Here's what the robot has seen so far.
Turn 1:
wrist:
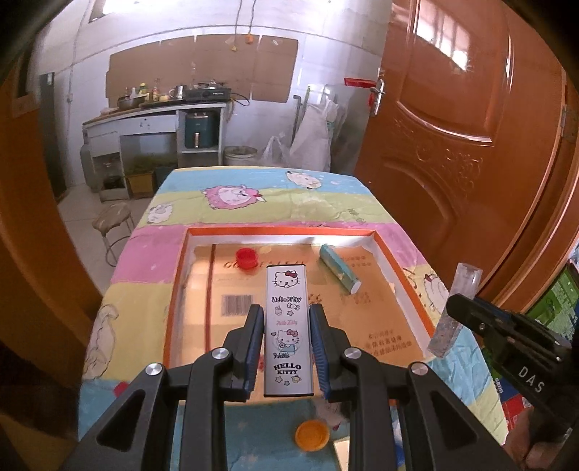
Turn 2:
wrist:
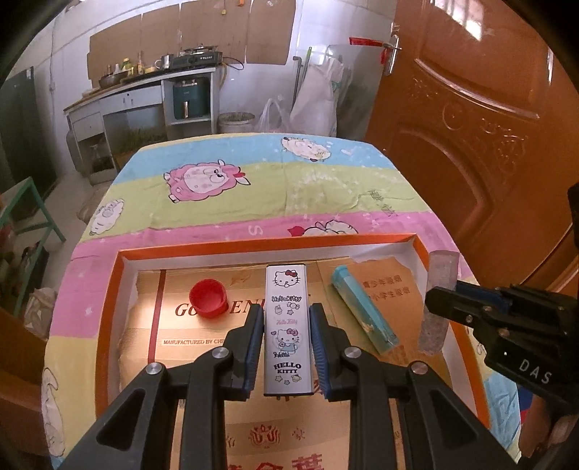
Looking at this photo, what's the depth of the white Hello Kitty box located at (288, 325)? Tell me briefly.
It's roughly 11.6 centimeters from the lens.
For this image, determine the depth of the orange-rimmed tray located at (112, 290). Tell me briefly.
13.9 centimeters from the camera.
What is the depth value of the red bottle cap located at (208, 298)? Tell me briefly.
Close to 17.1 centimeters.
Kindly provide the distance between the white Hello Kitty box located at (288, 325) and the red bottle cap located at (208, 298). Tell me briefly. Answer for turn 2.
Around 8.6 centimeters, point to point.
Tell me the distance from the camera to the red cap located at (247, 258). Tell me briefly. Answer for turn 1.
Around 29.7 centimeters.
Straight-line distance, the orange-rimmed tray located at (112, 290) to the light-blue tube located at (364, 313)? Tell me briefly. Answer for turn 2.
About 20.8 centimeters.
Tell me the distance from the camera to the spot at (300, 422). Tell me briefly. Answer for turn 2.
I'd estimate 12.3 centimeters.
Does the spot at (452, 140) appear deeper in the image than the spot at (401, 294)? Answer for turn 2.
yes
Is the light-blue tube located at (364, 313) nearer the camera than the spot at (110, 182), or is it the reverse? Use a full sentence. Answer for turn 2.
It looks like the light-blue tube located at (364, 313) is nearer.
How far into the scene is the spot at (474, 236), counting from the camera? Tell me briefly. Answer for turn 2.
I'd say 42.6 centimeters.
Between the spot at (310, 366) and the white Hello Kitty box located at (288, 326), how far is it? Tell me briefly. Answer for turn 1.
Best guess: 2.5 centimeters.
